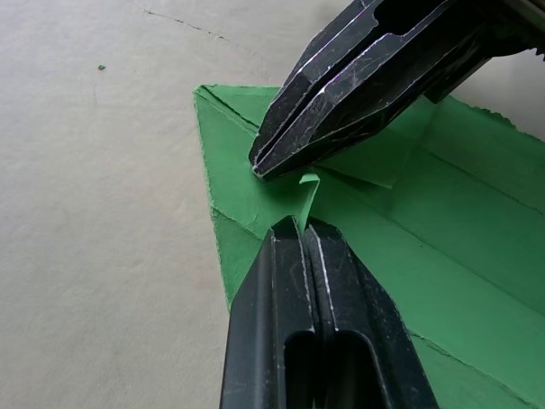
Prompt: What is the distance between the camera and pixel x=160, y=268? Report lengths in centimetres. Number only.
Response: 9.3

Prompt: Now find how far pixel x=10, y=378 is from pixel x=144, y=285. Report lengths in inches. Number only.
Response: 1.3

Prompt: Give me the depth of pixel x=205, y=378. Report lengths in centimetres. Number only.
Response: 8.4

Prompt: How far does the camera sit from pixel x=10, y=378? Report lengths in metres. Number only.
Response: 0.076

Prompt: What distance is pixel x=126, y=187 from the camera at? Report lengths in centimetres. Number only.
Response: 10.1

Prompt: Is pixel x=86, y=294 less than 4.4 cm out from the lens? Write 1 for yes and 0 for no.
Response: 0

